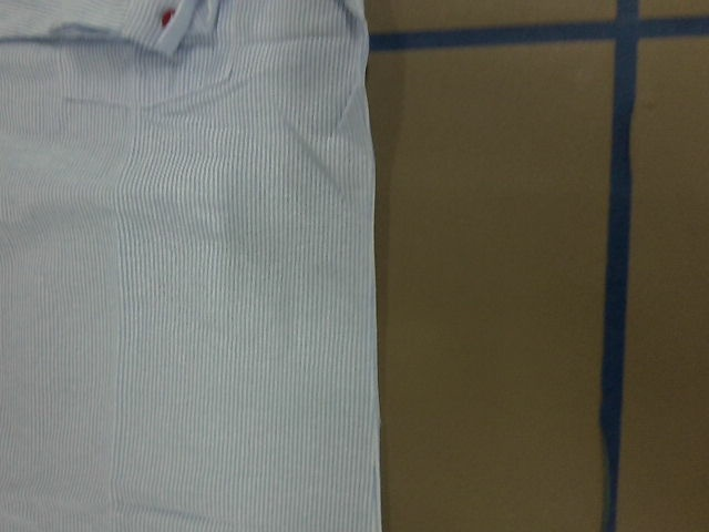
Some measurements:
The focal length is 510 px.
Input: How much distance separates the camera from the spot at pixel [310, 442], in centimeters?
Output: 27.6
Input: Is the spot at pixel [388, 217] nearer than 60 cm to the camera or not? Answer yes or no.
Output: yes
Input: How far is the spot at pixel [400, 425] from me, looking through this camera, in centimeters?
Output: 26.7
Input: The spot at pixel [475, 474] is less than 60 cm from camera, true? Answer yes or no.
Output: yes
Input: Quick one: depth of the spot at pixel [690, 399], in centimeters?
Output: 23.8
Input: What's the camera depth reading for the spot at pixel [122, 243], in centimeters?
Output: 29.8
